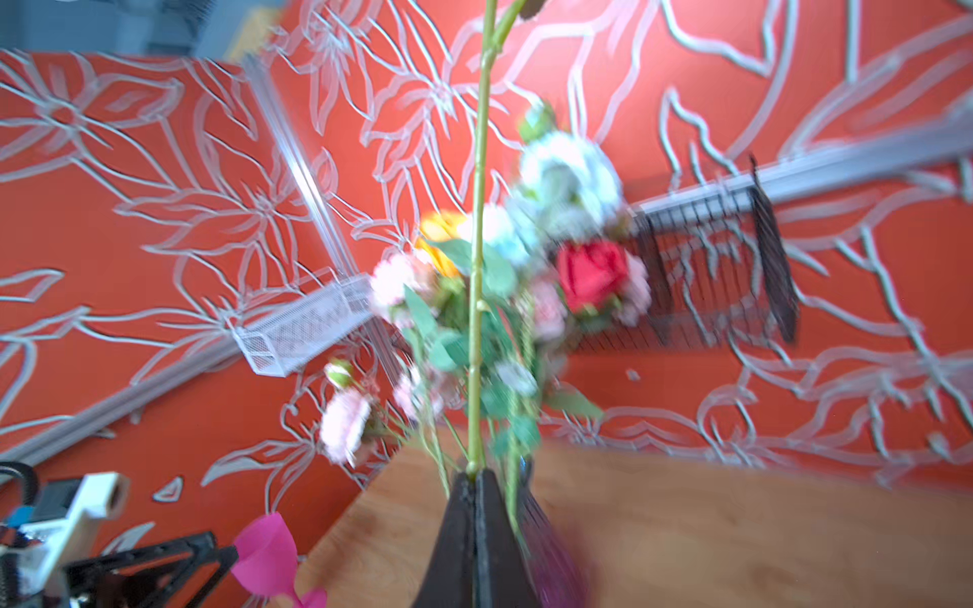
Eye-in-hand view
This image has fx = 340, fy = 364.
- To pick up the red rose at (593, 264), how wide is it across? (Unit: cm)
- 5.1 cm or so.
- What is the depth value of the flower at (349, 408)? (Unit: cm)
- Roughly 37.0 cm from the viewpoint.
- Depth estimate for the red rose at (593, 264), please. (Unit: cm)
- Depth: 25.5 cm.
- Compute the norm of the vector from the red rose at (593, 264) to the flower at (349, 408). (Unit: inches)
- Estimated: 11.3 in.
